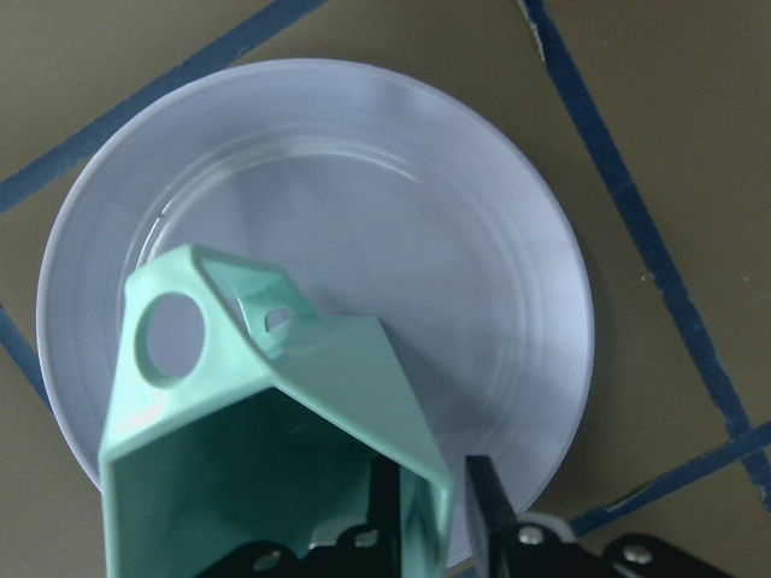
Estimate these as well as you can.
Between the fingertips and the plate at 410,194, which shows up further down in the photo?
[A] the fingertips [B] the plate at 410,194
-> A
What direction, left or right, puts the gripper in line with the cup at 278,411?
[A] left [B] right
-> A
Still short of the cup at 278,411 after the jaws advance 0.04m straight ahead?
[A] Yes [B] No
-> A
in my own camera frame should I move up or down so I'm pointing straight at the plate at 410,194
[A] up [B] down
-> A
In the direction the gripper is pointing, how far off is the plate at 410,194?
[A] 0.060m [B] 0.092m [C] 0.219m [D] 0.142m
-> A
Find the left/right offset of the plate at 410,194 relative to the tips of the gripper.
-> 0.005m to the left.
